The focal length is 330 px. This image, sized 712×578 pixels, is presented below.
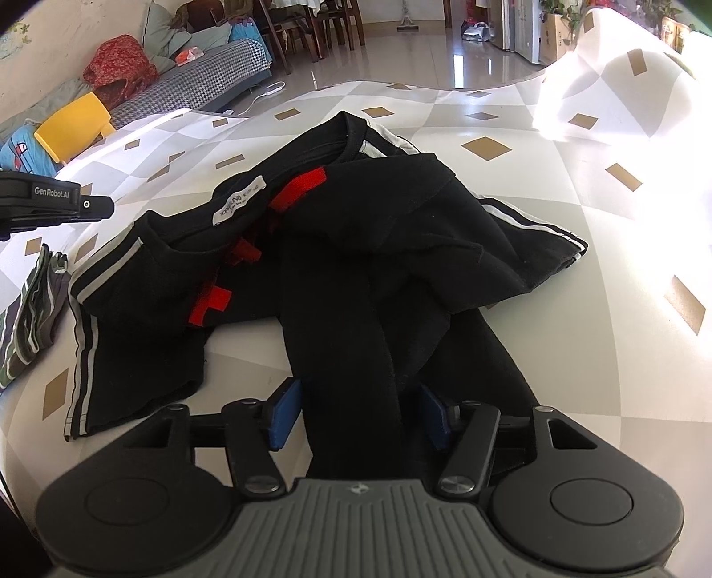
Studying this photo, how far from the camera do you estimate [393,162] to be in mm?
174

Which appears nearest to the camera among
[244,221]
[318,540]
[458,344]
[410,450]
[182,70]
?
[318,540]

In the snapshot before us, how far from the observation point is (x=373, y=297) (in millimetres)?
176

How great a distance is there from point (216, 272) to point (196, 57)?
189.6 cm

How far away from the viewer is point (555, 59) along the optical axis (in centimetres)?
122.4

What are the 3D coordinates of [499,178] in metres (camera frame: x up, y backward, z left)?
(0.122, -0.275, -0.132)

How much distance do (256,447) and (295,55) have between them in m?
2.775

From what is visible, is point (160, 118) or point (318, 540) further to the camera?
point (160, 118)

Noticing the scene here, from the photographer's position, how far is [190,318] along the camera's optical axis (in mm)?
204

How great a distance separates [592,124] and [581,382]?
458 millimetres

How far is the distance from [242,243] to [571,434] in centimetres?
20.4

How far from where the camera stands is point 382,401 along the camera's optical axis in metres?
0.128

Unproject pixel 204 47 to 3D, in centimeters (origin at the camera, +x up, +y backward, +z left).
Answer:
(160.3, -139.1, 94.1)

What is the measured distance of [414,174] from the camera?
174 mm

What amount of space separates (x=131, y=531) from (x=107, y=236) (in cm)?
47.0

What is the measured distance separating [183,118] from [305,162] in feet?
2.875

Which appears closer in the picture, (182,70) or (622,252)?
(622,252)

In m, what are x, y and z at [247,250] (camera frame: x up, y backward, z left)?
(0.038, -0.208, 0.073)

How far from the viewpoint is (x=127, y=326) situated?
191mm

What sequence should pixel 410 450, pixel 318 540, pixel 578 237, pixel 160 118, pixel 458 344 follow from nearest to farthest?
pixel 318 540
pixel 410 450
pixel 458 344
pixel 578 237
pixel 160 118

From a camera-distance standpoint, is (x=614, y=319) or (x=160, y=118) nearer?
(x=614, y=319)

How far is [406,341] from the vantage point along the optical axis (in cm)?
15.9

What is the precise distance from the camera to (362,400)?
0.130 meters
